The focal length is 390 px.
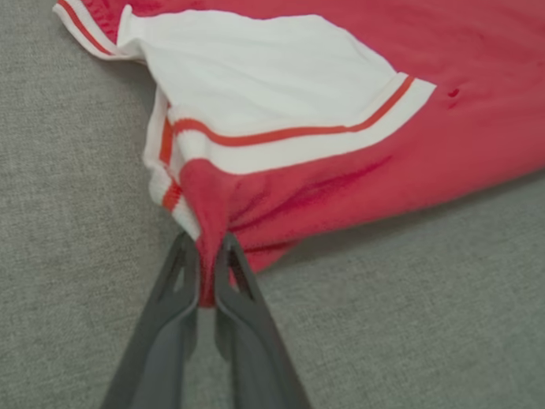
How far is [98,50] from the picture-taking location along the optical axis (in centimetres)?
17.3

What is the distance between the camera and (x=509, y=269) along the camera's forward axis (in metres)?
0.195

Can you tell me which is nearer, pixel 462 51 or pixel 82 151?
pixel 82 151

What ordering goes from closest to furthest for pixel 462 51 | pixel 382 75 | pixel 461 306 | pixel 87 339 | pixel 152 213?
pixel 87 339, pixel 152 213, pixel 461 306, pixel 382 75, pixel 462 51

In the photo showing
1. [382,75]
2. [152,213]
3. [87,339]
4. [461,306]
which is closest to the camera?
[87,339]

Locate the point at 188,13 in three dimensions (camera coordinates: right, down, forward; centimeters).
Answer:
(-4.2, -9.7, 19.4)

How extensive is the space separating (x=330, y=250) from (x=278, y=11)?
14.1 centimetres

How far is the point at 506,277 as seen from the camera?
0.630 feet

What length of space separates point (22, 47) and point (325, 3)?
174 millimetres

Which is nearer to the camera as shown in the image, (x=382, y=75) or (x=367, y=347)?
(x=367, y=347)

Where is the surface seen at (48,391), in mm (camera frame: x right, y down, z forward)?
(-67, 57, 103)

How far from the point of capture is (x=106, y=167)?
0.145m

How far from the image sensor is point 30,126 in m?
0.142

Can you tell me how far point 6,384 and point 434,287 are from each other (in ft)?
0.540

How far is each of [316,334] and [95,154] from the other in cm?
11.0

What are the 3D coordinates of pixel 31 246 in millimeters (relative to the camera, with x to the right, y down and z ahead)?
(-83, 14, 119)

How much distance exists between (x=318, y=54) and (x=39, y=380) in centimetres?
18.9

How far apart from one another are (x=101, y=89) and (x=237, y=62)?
0.064 meters

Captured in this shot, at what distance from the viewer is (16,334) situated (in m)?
0.106

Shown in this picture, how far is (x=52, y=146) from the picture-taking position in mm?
141

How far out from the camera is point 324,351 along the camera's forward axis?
0.143 m

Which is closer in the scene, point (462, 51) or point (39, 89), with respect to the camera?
point (39, 89)

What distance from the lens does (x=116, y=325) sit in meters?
0.118
